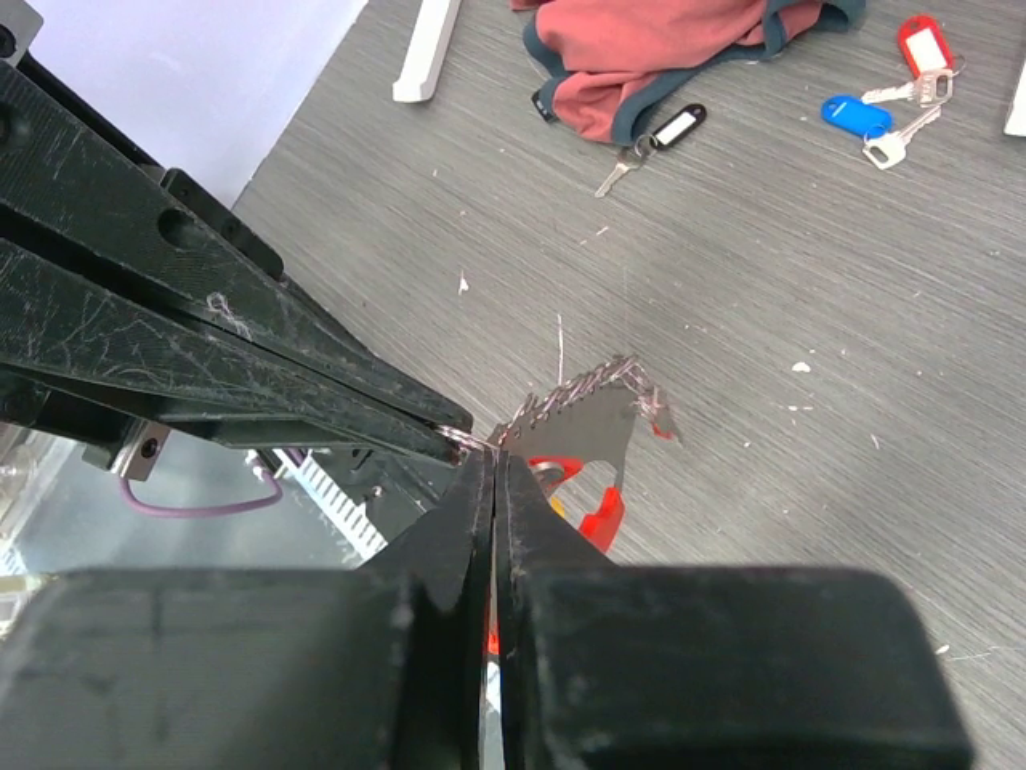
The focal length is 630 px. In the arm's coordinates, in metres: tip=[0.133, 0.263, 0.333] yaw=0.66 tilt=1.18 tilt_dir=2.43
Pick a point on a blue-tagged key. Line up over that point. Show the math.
Blue-tagged key: pixel (868, 121)
Where the gripper would land: (702, 526)
Offset right in the picture: about 0.134 m
Offset up in the picture: about 0.267 m
Picture right, in the arm's axes = (cos(yaw), sin(yaw)) = (cos(0.66), sin(0.66)) = (0.790, 0.613)
Picture up, in the arm's axes = (-sin(yaw), cos(yaw)) = (-0.613, 0.790)
Move = offset right * picture right + offset up * picture up = 0.134 * (0.790, 0.613) + 0.267 * (-0.613, 0.790) = (-0.058, 0.293) m
New position = tip + move = (0.133, 0.263) + (-0.058, 0.293) = (0.075, 0.556) m
Length of the move = sqrt((-0.058)^2 + 0.293^2) = 0.299 m
Already lined up (within 0.02 m)? 0.299 >= 0.02, so no
